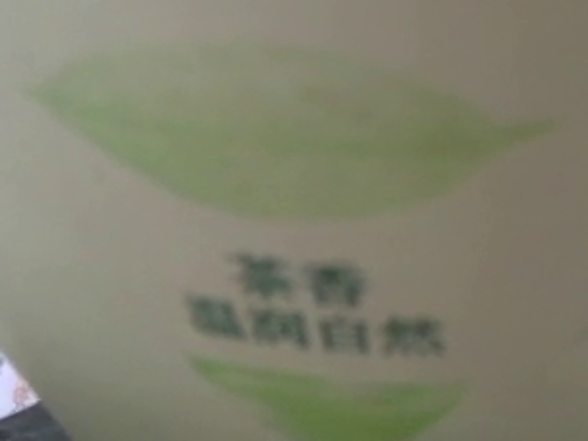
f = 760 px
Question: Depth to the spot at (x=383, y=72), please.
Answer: 3.7 cm

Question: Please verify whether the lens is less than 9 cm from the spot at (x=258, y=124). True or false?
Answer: True

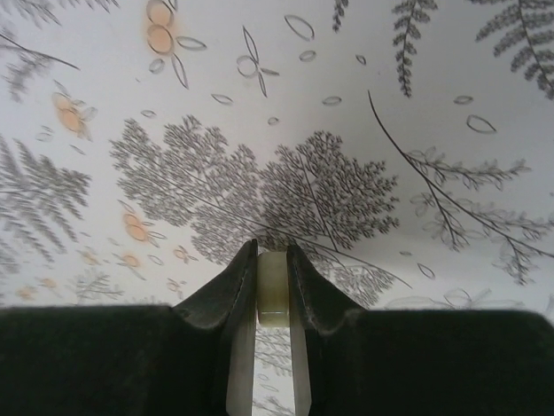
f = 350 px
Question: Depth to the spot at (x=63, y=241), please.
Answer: 20.1 cm

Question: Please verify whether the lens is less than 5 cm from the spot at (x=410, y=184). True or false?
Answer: False

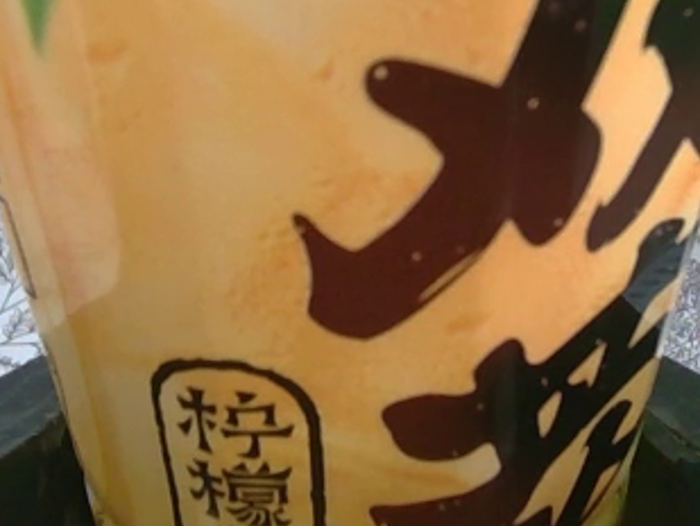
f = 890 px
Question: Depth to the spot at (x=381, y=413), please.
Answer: 7.3 cm

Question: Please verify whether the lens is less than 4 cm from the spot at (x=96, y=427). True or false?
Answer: False

